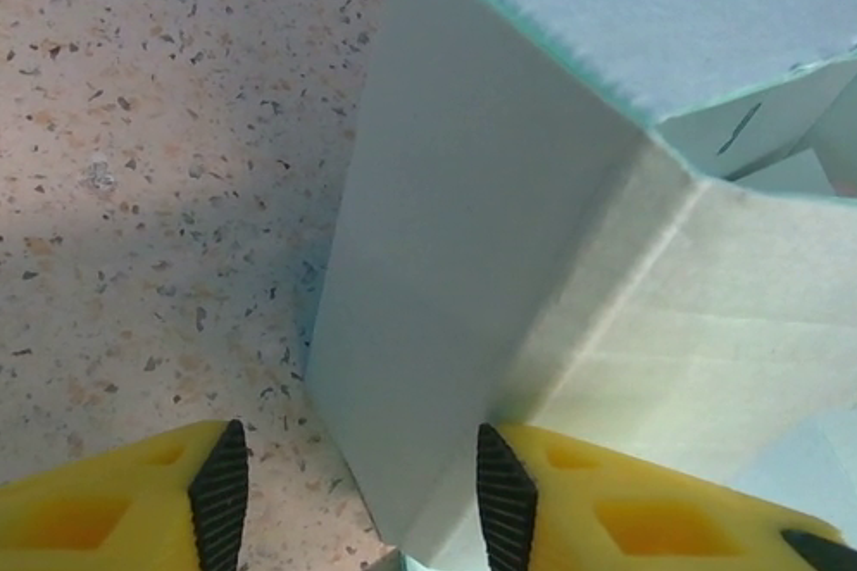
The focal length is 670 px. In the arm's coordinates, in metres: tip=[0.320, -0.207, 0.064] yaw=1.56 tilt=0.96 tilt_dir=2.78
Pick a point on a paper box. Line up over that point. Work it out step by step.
Paper box: pixel (556, 259)
Spot straight below the gripper: (254, 471)
Error right in the image ~ 0.007 m
Error up in the image ~ 0.019 m
Image right, in the arm's axes = (cos(yaw), sin(yaw)) = (cos(1.56), sin(1.56)) = (0.011, 1.000)
Image up, in the arm's axes = (-sin(yaw), cos(yaw)) = (-1.000, 0.011)
Move = error right * image right + error up * image up = 0.007 * (0.011, 1.000) + 0.019 * (-1.000, 0.011) = (-0.019, 0.007) m
Goal = tip + move = (0.320, -0.207) + (-0.019, 0.007) = (0.301, -0.200) m
Length of the move = sqrt((-0.019)**2 + 0.007**2) = 0.02025 m
Already lined up (within 0.02 m)? 0.02025 >= 0.02, so no
